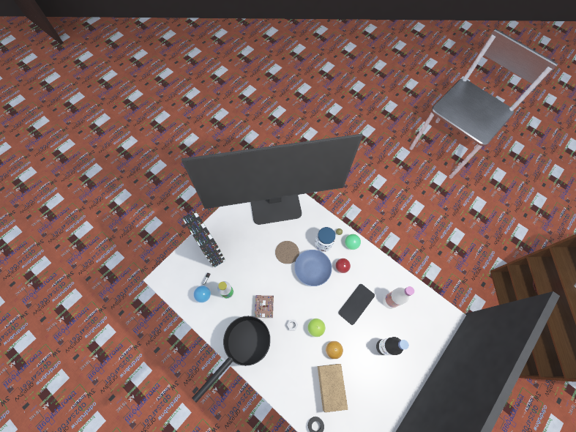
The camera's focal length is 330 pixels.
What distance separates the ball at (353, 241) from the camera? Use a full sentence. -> The ball at (353, 241) lies at roughly 4.6ft from the camera.
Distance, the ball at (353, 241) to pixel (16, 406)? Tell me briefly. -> Straight-line distance, the ball at (353, 241) to pixel (16, 406): 7.1ft.
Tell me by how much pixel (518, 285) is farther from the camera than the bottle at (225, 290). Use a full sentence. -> Pixel (518, 285) is farther from the camera than the bottle at (225, 290) by 2.8ft.
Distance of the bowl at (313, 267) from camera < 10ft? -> Yes
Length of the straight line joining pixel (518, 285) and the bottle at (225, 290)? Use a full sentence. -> The estimated distance from the bottle at (225, 290) to pixel (518, 285) is 6.2ft.
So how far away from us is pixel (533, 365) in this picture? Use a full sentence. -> Pixel (533, 365) appears at a camera distance of 6.8ft.
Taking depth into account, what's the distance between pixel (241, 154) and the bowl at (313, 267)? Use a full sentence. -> In the real scene, pixel (241, 154) and the bowl at (313, 267) are separated by 1.9ft, point to point.
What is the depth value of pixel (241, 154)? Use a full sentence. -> Along the camera's viewing axis, pixel (241, 154) is 3.6ft out.
